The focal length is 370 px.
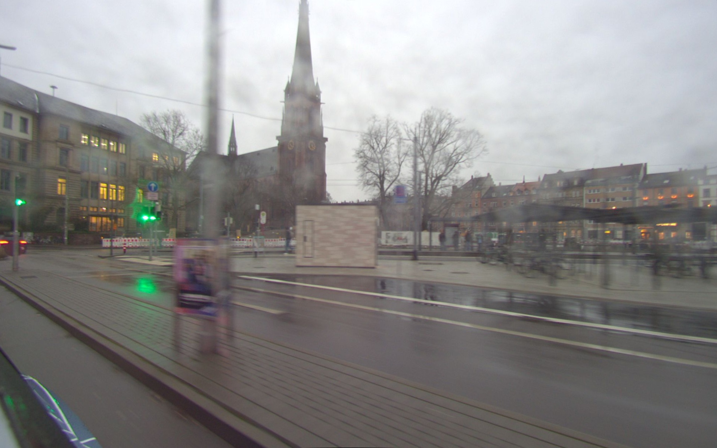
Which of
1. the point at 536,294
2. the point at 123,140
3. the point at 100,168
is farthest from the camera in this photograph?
the point at 123,140

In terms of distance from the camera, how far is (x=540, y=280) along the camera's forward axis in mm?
13079

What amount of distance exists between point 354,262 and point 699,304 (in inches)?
451

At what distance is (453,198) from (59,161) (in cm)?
6249

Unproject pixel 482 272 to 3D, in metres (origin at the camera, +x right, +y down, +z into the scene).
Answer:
(5.51, 2.07, 15.87)

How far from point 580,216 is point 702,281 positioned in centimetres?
509

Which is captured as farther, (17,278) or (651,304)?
(17,278)

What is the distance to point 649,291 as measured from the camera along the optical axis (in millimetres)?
10635

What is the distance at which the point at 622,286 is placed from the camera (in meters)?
11.7

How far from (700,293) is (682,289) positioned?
3.75ft

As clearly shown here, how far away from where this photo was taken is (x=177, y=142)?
198 ft

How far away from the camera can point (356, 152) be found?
6233 cm

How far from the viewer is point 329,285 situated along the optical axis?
16.8m

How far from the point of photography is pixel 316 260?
16984mm

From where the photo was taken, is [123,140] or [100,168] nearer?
[100,168]

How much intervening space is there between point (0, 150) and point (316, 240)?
60.3 metres

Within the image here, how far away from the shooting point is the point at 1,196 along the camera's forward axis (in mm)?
52315

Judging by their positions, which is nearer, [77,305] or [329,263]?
[77,305]

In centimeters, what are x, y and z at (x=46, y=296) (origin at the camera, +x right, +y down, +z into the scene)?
(-673, 159, 817)

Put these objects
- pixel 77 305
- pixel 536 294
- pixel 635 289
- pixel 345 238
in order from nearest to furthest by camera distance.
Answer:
1. pixel 77 305
2. pixel 536 294
3. pixel 635 289
4. pixel 345 238

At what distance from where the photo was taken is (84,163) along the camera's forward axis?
2500 inches

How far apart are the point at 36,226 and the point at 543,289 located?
211 ft

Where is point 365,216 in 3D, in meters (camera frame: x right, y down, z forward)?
(0.54, -0.28, 16.83)
